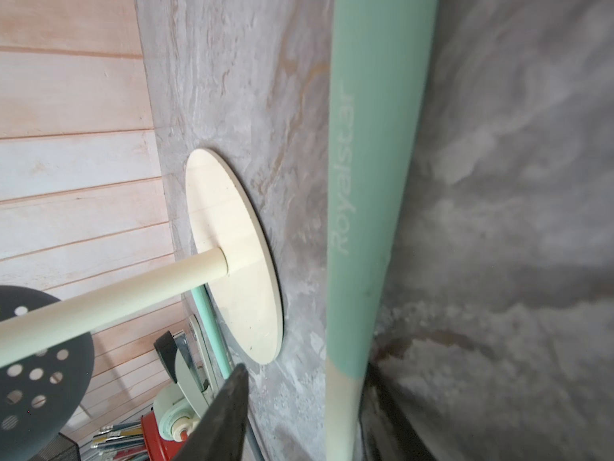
- Which one is closer up, the spot at x=385, y=434 or the spot at x=270, y=444?
- The spot at x=385, y=434
- Figure out whether the spot at x=533, y=6 or the spot at x=400, y=263 is nearer the camera.
- The spot at x=533, y=6
- What is the distance between the spot at x=400, y=263 and the spot at x=385, y=434, measured point to point? Report lengths in centimetres.
- About 3.9 cm
- What's the z-distance of the spot at x=550, y=101 from the camera? Report lengths in centimetres.
- About 3.9 cm
- Given 10 cm, is the spot at x=423, y=389 nearer the camera than that? Answer yes or no.
- Yes
